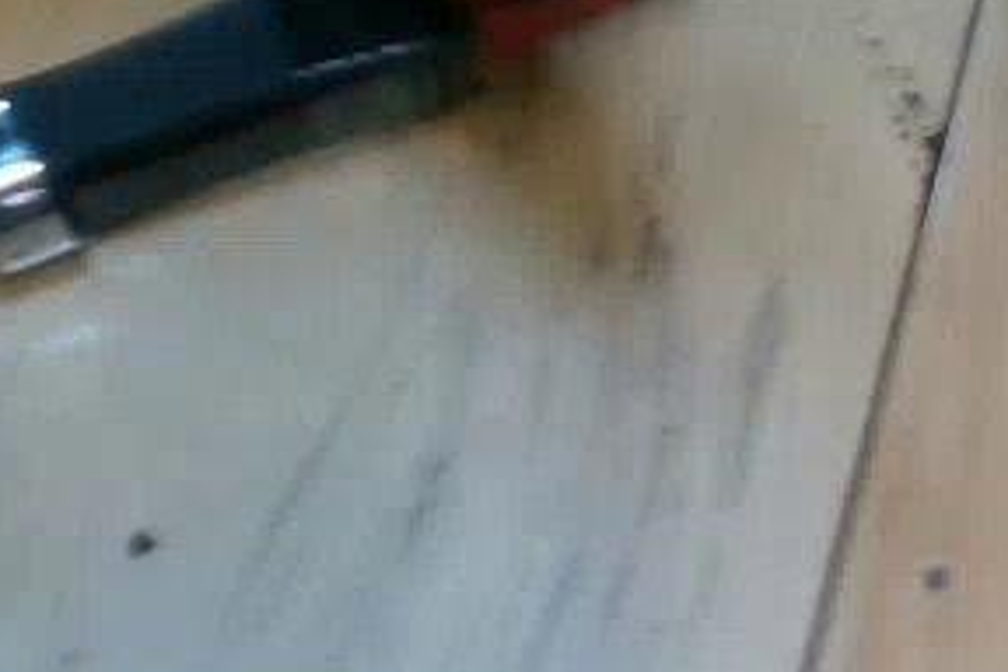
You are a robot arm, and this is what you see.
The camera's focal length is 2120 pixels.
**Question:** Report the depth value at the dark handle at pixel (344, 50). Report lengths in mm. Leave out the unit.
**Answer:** 335

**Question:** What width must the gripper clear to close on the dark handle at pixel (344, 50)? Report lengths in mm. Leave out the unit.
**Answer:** 25

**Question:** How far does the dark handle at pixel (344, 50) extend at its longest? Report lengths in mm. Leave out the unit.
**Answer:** 67

